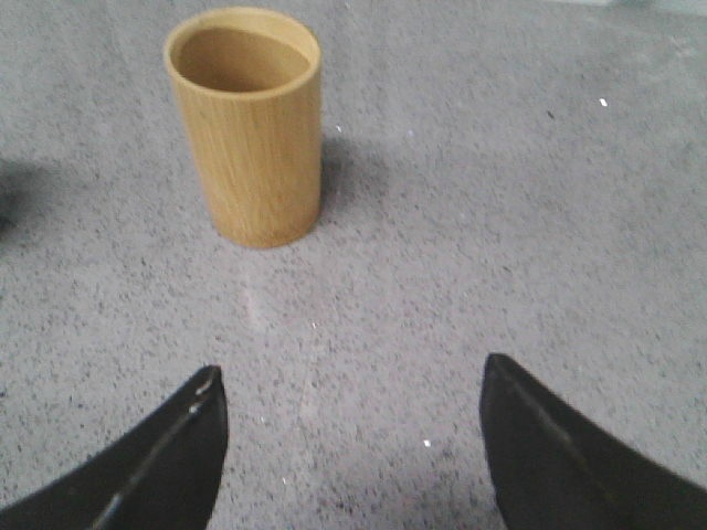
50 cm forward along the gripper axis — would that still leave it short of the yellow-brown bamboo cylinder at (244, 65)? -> No.
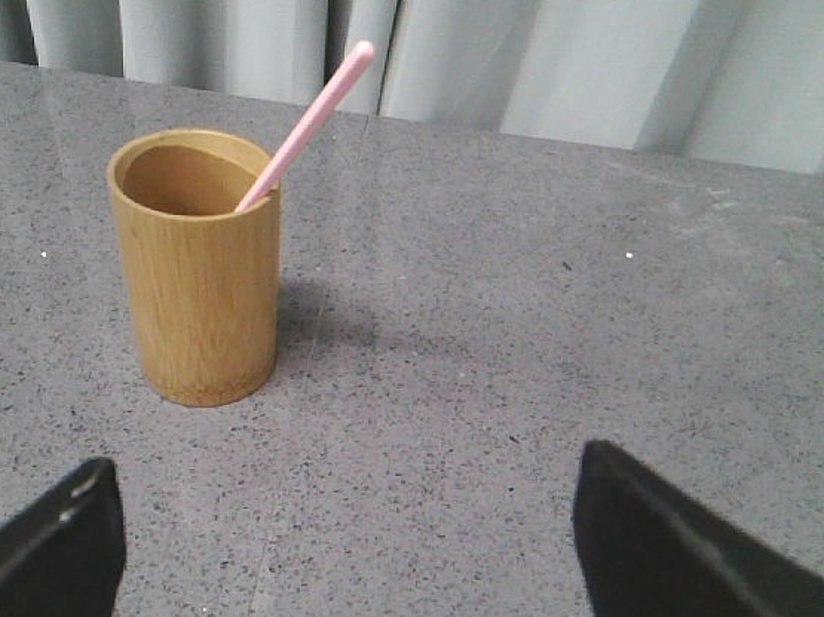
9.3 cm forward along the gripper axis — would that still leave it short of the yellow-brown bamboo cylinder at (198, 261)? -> Yes.
